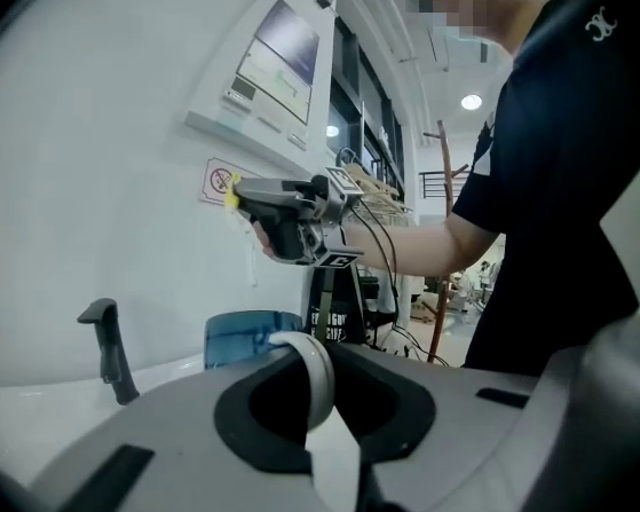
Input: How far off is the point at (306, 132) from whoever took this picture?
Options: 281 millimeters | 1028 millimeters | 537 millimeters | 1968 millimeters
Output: 537 millimeters
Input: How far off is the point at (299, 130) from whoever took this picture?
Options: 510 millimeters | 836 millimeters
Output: 510 millimeters
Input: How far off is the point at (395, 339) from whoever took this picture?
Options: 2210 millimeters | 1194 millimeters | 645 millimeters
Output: 1194 millimeters
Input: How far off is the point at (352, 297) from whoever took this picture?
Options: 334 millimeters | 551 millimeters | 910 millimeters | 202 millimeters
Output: 551 millimeters
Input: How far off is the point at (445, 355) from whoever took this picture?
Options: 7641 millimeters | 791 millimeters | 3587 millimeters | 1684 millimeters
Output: 1684 millimeters
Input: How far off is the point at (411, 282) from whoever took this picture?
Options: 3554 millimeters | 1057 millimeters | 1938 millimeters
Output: 1057 millimeters
